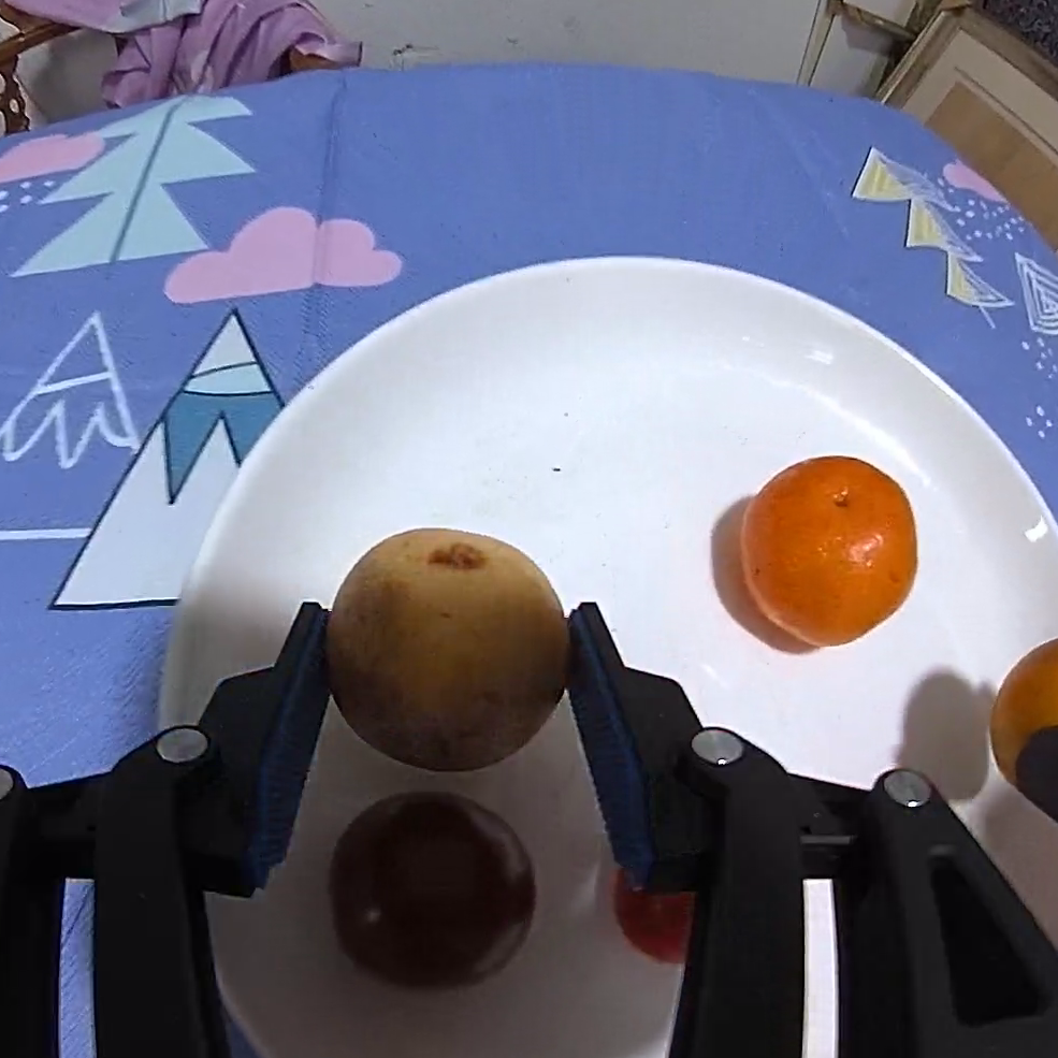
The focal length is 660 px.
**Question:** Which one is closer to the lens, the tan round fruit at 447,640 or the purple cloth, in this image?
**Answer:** the tan round fruit

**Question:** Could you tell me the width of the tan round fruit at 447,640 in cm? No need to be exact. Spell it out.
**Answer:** four centimetres

